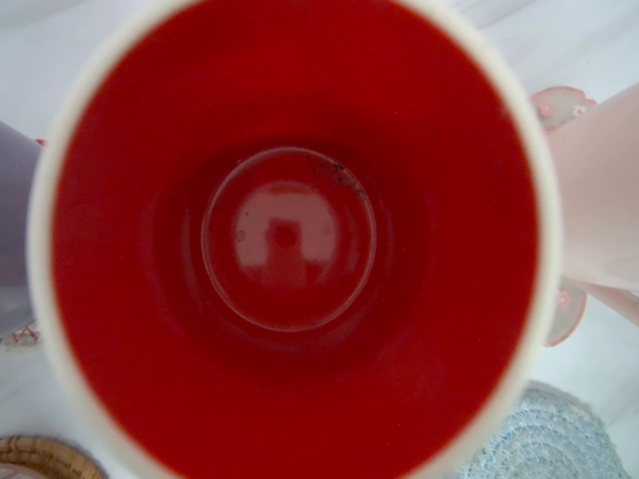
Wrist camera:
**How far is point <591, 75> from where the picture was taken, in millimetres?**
Approx. 201 mm.

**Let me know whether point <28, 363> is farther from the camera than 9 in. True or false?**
False.

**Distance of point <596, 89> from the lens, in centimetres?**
Approx. 20.0 cm.

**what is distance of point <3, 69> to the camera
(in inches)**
Approx. 5.2 in.

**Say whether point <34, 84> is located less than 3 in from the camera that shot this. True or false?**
False.

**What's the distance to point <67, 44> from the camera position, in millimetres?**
Approx. 139 mm.

